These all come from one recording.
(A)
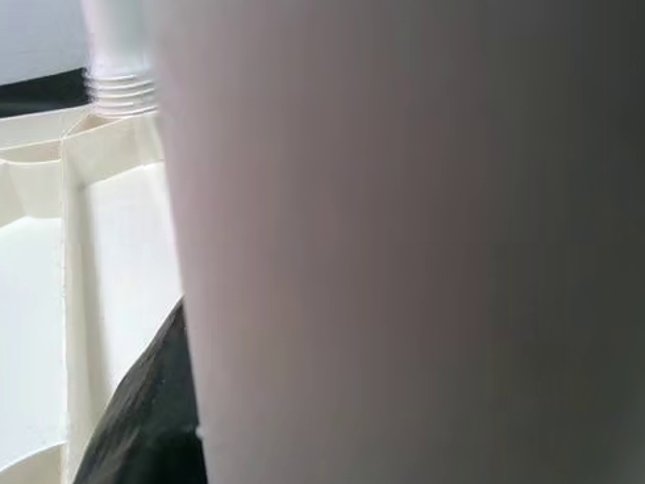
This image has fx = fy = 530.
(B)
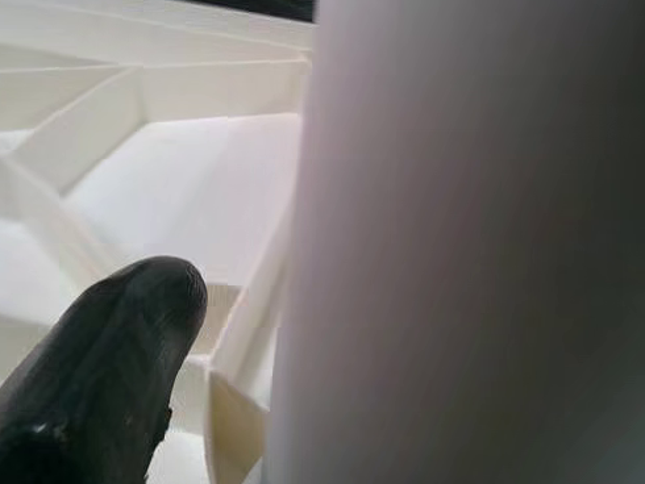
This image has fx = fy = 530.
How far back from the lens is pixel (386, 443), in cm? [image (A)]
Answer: ~6.4 centimetres
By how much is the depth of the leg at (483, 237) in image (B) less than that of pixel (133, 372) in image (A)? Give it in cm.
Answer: 2.2 centimetres
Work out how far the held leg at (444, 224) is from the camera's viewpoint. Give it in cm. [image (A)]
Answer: ~5.5 centimetres
